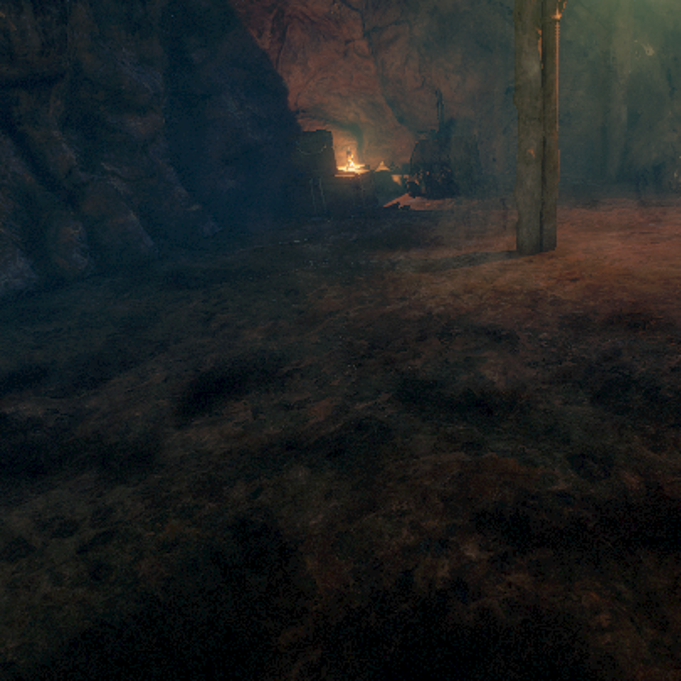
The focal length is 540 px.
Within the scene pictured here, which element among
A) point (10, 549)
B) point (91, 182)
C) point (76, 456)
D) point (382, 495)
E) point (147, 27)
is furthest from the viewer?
point (147, 27)

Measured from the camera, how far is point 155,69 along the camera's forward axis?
12314mm

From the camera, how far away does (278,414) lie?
4649 millimetres

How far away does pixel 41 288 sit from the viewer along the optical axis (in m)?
9.93

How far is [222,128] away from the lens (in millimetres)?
13809

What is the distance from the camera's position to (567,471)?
325 centimetres

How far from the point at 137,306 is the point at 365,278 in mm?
3372

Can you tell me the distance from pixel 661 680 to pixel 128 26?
13033mm

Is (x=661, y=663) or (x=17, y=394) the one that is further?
(x=17, y=394)

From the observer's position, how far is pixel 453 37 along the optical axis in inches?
588

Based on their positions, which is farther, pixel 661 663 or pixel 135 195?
pixel 135 195

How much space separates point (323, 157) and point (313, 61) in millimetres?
4268

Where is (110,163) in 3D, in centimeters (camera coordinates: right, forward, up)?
(-449, 1165, 349)

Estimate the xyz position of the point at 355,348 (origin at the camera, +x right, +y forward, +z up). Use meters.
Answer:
(0.19, 5.58, -0.10)

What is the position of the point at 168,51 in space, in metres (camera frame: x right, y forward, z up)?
(-3.73, 13.08, 6.46)

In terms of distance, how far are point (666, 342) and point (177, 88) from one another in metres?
12.8

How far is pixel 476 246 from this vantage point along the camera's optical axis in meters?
8.64

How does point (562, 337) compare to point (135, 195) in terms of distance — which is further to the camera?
point (135, 195)

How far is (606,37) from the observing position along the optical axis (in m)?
11.0

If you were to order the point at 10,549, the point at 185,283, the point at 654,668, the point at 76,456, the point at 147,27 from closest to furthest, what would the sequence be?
the point at 654,668
the point at 10,549
the point at 76,456
the point at 185,283
the point at 147,27

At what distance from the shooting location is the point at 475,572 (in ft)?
8.68

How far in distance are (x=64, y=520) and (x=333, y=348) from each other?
281cm

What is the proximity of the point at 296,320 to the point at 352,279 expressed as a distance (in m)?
1.33
